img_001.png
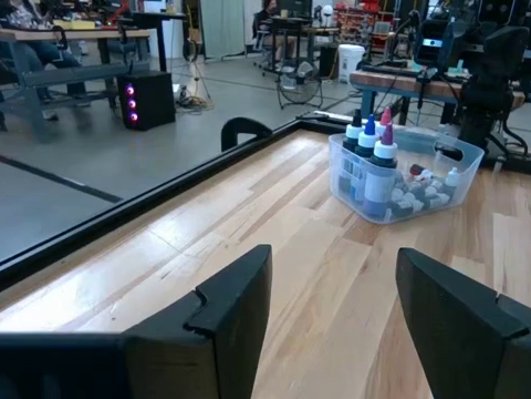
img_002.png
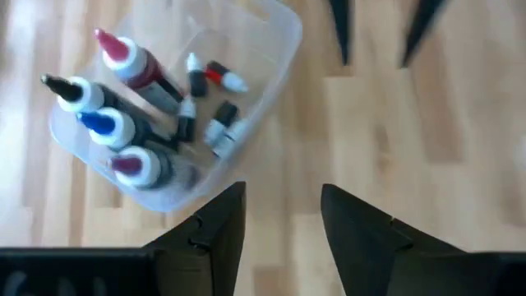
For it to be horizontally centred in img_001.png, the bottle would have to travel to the left.
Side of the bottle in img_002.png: left.
